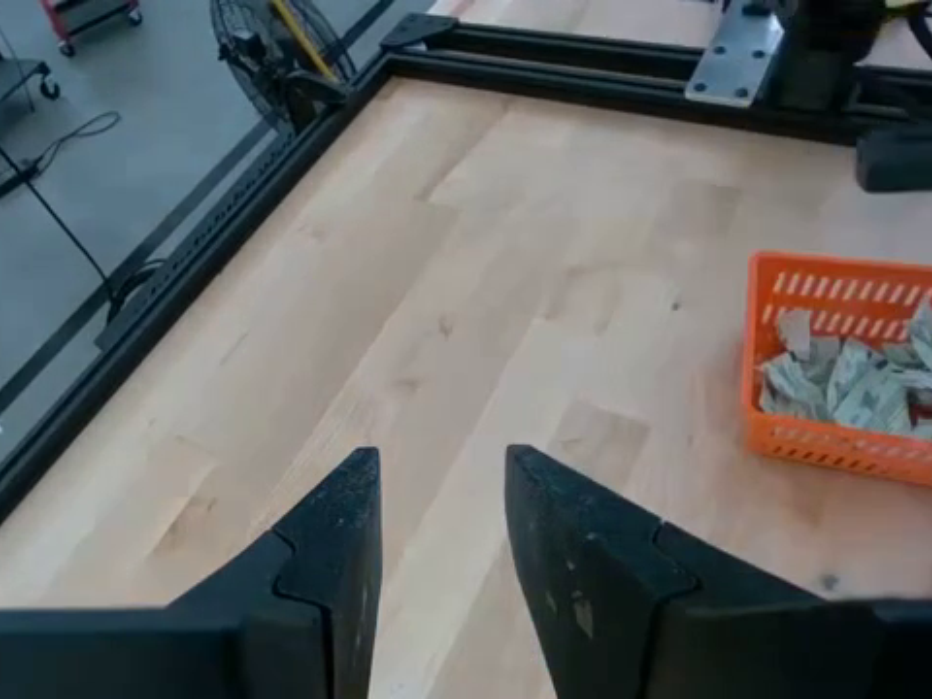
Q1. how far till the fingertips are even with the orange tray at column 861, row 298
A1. 0.244 m.

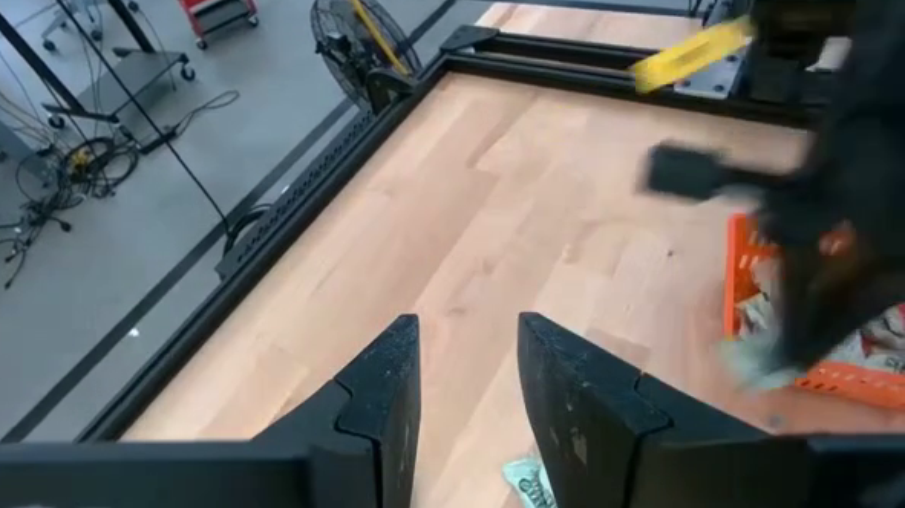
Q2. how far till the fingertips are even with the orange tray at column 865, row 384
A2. 0.148 m.

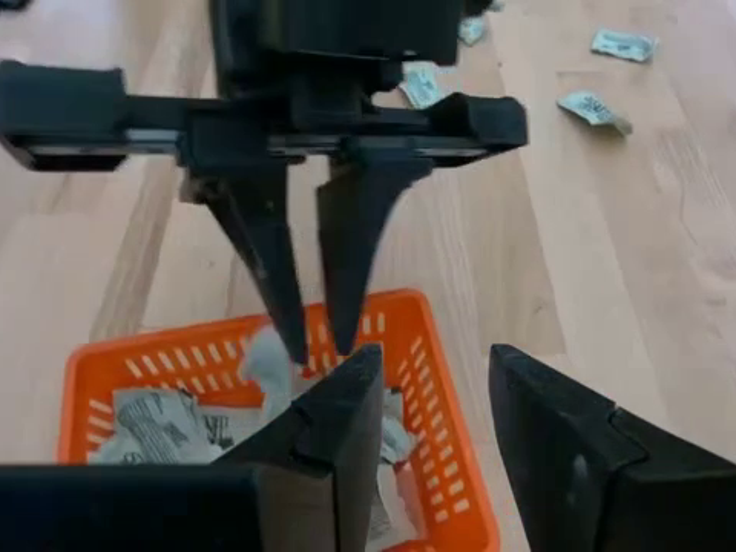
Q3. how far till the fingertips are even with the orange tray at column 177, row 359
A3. 0.097 m.

